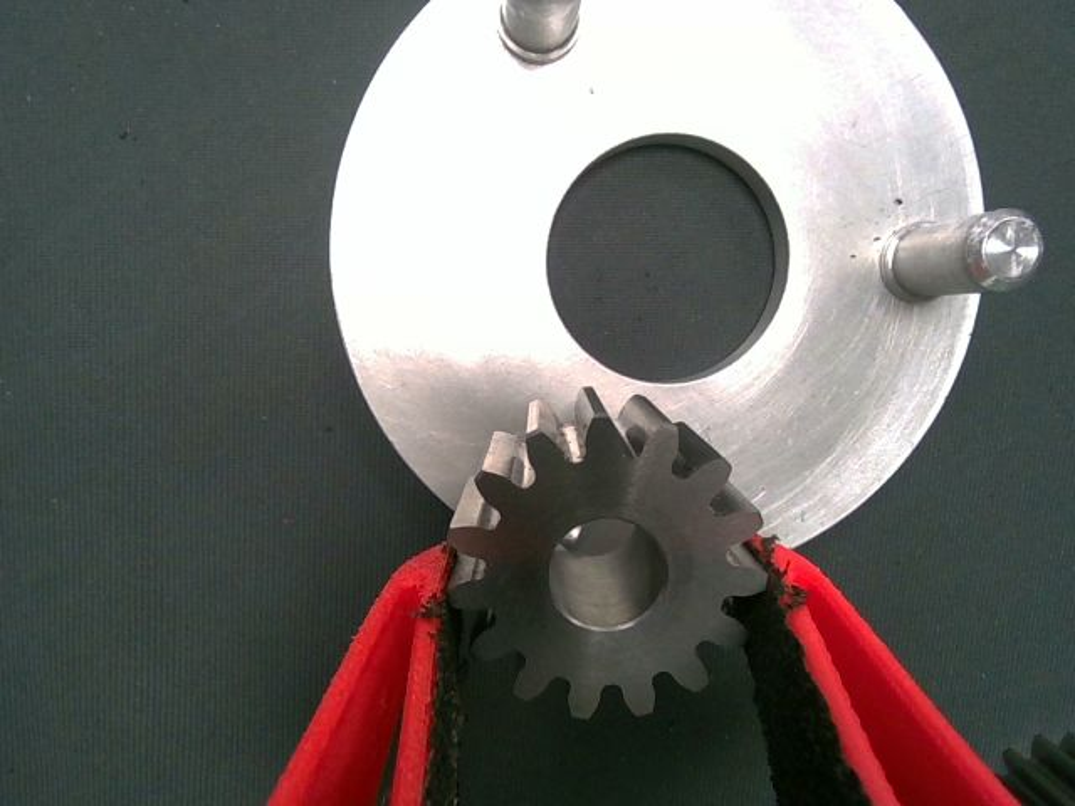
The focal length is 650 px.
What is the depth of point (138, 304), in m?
0.133
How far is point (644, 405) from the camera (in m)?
0.096
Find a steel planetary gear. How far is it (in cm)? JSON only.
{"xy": [610, 595], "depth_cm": 8.9}
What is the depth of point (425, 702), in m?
0.068
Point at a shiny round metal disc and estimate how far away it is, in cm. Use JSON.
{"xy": [823, 99], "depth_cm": 13.1}
